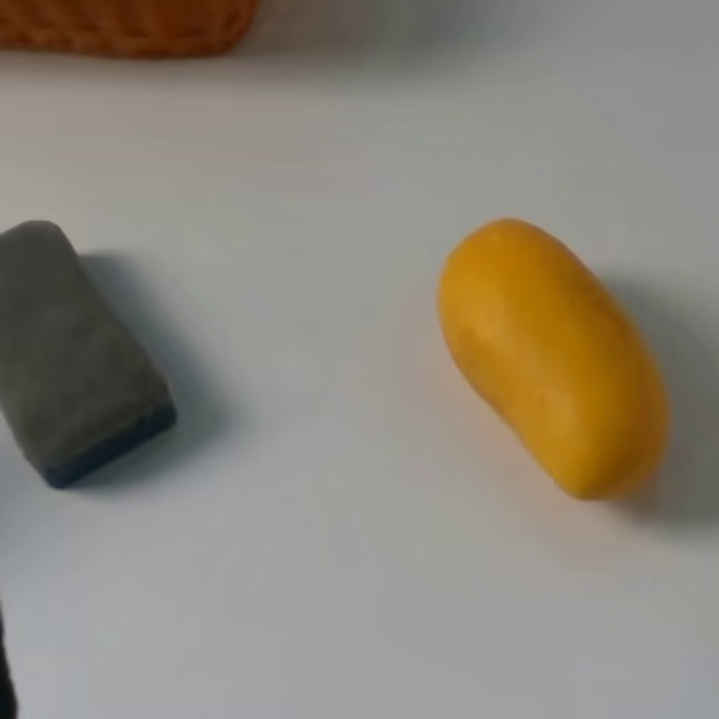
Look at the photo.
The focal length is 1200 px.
the mango at (x=552, y=355) tip-to-tip length (cm) ... 10.6
the mango at (x=552, y=355) est. width (cm) ... 5.5
the mango at (x=552, y=355) depth (cm) ... 39.2
spatial distance the mango at (x=552, y=355) to the eraser block at (x=54, y=347) (cm) ... 18.6
